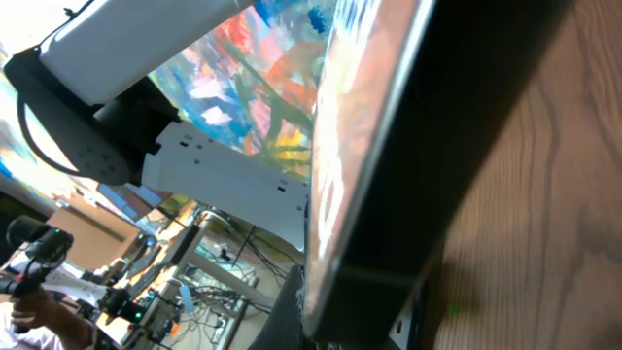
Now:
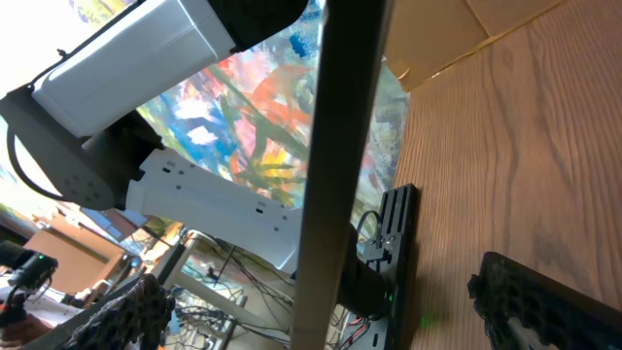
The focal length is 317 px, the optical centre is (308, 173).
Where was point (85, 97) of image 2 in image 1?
[96, 61]
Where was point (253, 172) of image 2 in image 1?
[267, 154]
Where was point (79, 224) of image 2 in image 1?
[96, 203]
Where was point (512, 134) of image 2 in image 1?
[552, 113]
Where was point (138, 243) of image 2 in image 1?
[153, 223]
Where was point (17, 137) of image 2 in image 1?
[27, 106]
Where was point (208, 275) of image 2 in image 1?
[221, 256]
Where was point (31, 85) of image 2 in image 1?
[38, 47]
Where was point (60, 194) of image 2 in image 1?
[75, 169]
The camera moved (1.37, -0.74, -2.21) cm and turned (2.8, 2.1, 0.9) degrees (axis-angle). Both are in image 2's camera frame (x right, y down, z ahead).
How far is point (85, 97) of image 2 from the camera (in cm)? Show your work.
Same point in image 1: (96, 61)
Lens distortion: small
With the camera's turn undone = (96, 61) rotated by (-2.8, -2.1, -0.9) degrees = (81, 79)
Disparity in y = 79 - 97 = -18 px
Pixels from centre = 79 - 173 = -94 px
Depth = (focal length · move down - pixels from centre · move ahead) / disparity = (317 · (-0.74) - (-94) · (-2.21)) / (-18) = (-234.58 - 207.74) / (-18) = -442.32 / (-18) = 24.6 cm
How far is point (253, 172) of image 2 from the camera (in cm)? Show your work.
Same point in image 1: (267, 154)
Lens distortion: small
With the camera's turn undone = (267, 154) rotated by (-2.8, -2.1, -0.9) degrees = (255, 170)
Disparity in x = 255 - 253 = 2 px, too small to triangulate
Estimated depth ≈ 136.2 cm
